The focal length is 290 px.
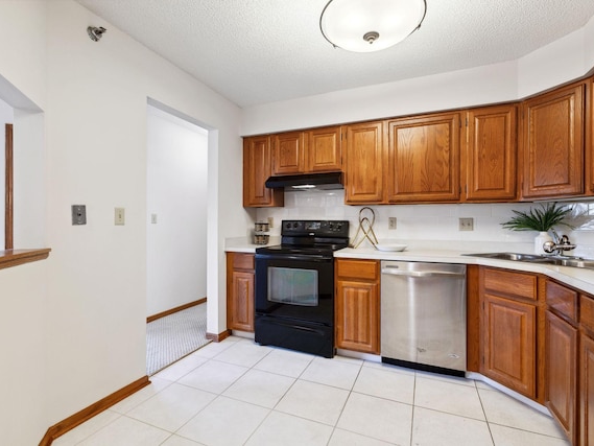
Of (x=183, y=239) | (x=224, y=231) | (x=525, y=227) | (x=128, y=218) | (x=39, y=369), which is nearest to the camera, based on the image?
(x=39, y=369)

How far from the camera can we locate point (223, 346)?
8.99 feet

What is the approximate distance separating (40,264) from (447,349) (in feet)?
8.55

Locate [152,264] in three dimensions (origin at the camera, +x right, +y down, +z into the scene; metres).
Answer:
(-1.74, 0.50, 3.50)

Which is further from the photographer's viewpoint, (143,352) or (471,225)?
(471,225)

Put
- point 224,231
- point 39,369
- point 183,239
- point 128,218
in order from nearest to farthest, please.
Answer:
point 39,369, point 128,218, point 224,231, point 183,239

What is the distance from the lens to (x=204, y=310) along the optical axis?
383cm

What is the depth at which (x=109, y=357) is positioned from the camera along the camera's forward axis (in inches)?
72.2

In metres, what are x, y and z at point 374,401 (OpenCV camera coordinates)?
(0.50, 1.15, 1.88)

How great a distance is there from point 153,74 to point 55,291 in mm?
1611

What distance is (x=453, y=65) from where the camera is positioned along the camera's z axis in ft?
7.54

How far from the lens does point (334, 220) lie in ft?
9.98

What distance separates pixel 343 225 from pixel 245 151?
136 cm

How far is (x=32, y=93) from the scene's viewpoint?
1395 millimetres

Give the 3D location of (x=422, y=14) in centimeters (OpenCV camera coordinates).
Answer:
(57, -94, 131)

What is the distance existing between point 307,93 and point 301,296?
194 centimetres

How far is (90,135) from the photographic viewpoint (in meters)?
1.73

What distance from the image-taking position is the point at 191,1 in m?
1.65

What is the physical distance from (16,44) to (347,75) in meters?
2.11

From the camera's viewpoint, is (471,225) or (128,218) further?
(471,225)

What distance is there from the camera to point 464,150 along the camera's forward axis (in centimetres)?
240

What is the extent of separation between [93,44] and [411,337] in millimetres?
2937

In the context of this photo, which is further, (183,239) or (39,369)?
(183,239)
